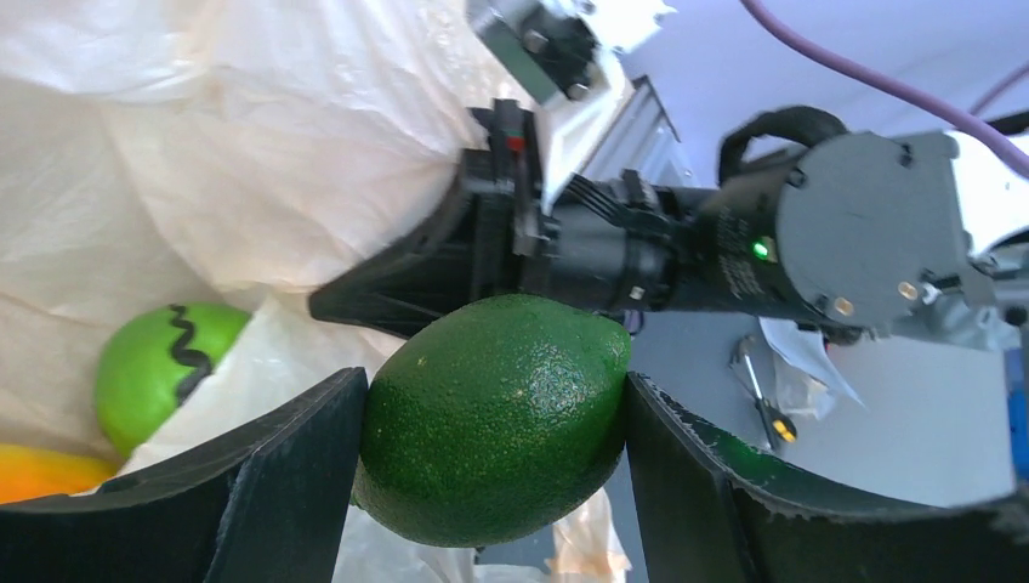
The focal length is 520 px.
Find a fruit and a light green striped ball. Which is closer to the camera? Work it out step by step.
Fruit: pixel (492, 419), depth ≈ 11.9 cm
Light green striped ball: pixel (164, 371), depth ≈ 22.7 cm
Depths: 11.9 < 22.7
Answer: fruit
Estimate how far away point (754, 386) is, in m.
0.754
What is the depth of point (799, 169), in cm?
14.6
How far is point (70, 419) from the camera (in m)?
0.238
